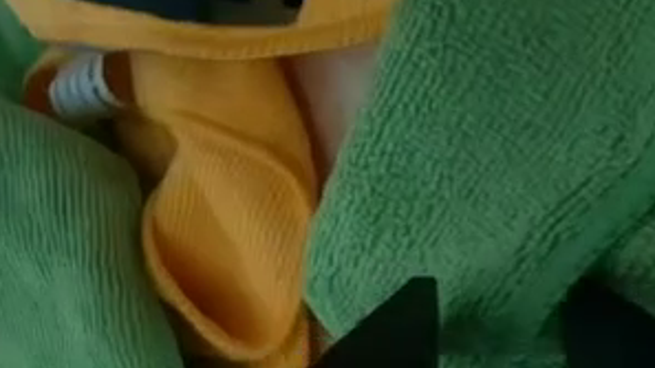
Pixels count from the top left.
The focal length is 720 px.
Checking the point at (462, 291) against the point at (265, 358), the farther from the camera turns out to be the point at (265, 358).
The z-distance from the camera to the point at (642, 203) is 91mm.
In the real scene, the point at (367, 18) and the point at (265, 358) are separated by 95mm, point to point.
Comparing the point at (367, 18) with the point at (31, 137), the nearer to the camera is the point at (367, 18).
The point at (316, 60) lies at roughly 187mm from the camera.
